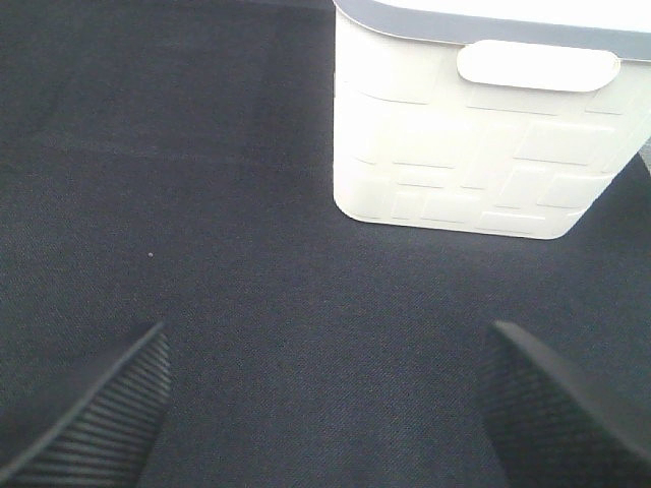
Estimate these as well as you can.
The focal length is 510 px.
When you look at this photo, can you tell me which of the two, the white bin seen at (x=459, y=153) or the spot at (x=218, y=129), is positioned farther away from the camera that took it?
Probably the spot at (x=218, y=129).
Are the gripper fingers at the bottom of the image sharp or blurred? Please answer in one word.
Blurred
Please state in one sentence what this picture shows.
The picture shows a white container with a grey rim on a dark fabric-like surface, with two ridged gripper fingers in the foreground.
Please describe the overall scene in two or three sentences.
A white container with a grey rim and a raised block pattern on its side stands at the upper right, partly outside the frame. It rests on a dark, woven-looking surface that is otherwise almost bare. Two dark, ridged gripper fingers extend into view from the lower left and lower right.
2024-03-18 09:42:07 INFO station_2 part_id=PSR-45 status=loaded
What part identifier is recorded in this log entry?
The recorded part identifier is PSR-45.
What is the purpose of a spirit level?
A spirit level is used to check whether a surface is horizontal or vertical.
